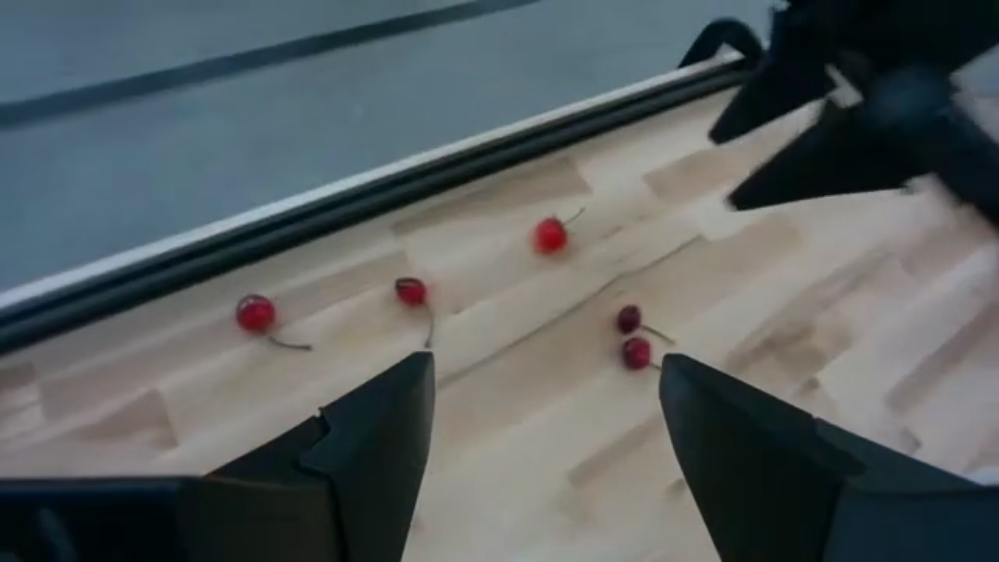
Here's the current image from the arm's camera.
[request] A vertical line sweeps across the photo from right to left. Which does it reach last, the cherry at pixel (255, 309) or the small red berry at pixel (636, 348)?
[reply] The cherry.
[request] If the camera image were mistakenly flipped horizontally, would the cherry at pixel (255, 309) appear to the right or left of the gripper?
[reply] Right.
